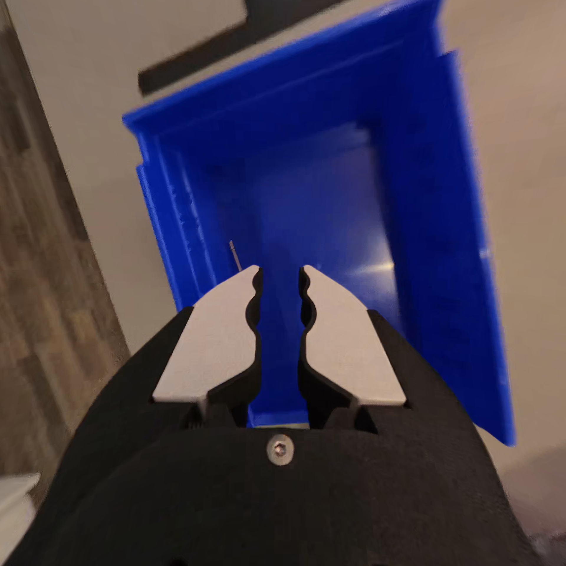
Checking: how far is the surface at x=194, y=195 from the surface at x=262, y=142? 8.6 centimetres.
Could you estimate how far the surface at x=262, y=142 is from the camera? 23.6 centimetres.
What's the depth of the surface at x=62, y=183 in this frame? 114.8 centimetres.
Hey, which is nearer the camera, the surface at x=194, y=195 or the surface at x=150, y=397? The surface at x=150, y=397.
Find the distance between the surface at x=235, y=188 and the camera. 26.4 centimetres.
How far back from the lens is the surface at x=75, y=77? 27.8 centimetres.
Depth of the surface at x=508, y=354 from the viewer? 24.0 centimetres.
